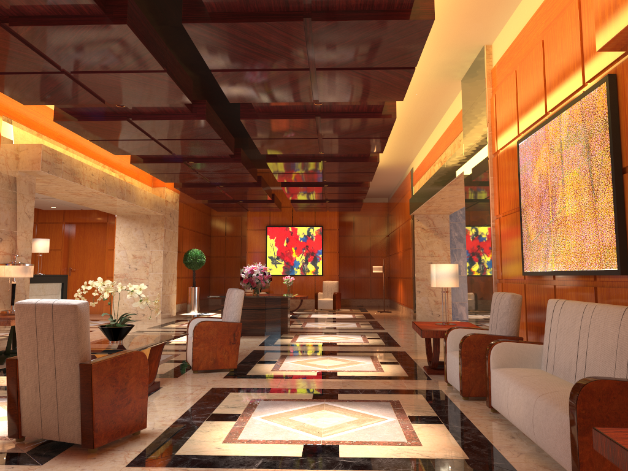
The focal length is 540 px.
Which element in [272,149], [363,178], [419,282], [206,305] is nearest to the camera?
[272,149]

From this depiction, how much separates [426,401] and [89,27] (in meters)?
4.47

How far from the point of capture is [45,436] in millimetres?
3557

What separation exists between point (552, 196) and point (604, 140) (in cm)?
102

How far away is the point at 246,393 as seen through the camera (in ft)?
17.1

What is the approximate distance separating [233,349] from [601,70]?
471cm

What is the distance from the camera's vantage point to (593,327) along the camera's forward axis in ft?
11.8

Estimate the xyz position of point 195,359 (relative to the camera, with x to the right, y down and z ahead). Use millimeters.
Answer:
(-1358, 1678, 6251)

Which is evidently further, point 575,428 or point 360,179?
point 360,179

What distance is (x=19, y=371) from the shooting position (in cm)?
362

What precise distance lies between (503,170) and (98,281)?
472 centimetres

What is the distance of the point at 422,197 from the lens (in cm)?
1229

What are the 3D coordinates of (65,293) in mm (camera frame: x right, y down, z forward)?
(-5926, 1899, 12949)

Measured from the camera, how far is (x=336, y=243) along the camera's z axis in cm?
1897

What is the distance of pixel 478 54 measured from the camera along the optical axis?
7.50m

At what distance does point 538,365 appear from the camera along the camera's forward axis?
4455 millimetres

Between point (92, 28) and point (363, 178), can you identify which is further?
point (363, 178)

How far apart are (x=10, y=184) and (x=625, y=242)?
813 centimetres

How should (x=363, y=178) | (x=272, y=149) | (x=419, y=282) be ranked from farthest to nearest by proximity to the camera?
1. (x=419, y=282)
2. (x=363, y=178)
3. (x=272, y=149)

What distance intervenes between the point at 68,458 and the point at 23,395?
22.7 inches

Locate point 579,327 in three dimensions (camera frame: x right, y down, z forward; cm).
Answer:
(186, 79, 380)

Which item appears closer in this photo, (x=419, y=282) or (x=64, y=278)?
(x=64, y=278)

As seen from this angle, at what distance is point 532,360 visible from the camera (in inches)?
176
